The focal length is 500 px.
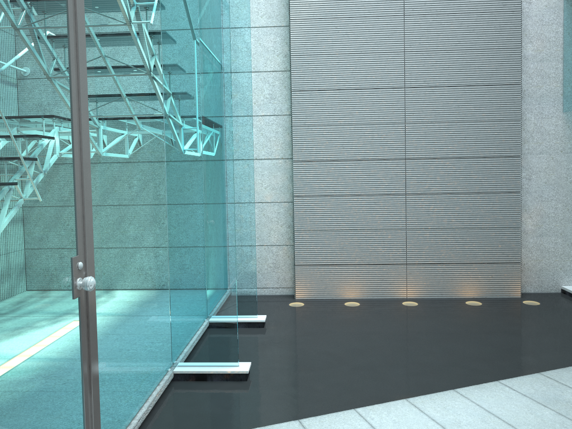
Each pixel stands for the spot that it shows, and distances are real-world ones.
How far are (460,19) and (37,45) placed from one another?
3.75 m

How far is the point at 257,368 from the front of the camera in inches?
114

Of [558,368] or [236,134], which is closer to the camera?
[558,368]

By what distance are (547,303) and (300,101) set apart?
8.89ft

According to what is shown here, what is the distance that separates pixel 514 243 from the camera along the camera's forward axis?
434 centimetres

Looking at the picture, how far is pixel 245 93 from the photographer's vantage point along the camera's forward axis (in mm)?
3632

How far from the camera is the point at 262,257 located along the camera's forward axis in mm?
4645

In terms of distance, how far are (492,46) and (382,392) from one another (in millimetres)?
3153

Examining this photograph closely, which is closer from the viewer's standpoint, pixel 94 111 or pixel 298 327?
pixel 94 111

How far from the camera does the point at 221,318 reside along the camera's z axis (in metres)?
2.76

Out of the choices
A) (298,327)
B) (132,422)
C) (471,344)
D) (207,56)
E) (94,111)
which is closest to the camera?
(94,111)

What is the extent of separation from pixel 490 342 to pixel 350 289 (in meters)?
1.42

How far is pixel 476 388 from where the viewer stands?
2.43 metres

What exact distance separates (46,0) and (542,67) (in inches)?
167

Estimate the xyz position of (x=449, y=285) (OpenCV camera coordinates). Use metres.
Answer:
(1.45, 0.78, 4.39)

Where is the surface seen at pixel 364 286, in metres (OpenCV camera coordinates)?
(0.70, 0.80, 4.43)

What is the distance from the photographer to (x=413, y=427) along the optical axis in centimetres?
208

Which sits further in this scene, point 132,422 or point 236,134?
point 236,134

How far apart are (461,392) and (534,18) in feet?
11.6

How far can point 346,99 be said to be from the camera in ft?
14.3

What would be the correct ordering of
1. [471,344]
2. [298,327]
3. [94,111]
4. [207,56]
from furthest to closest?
[298,327] > [471,344] > [207,56] > [94,111]

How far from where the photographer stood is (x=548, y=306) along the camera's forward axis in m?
4.05

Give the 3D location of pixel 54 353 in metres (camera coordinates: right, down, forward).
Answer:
(-0.72, 0.49, 1.55)
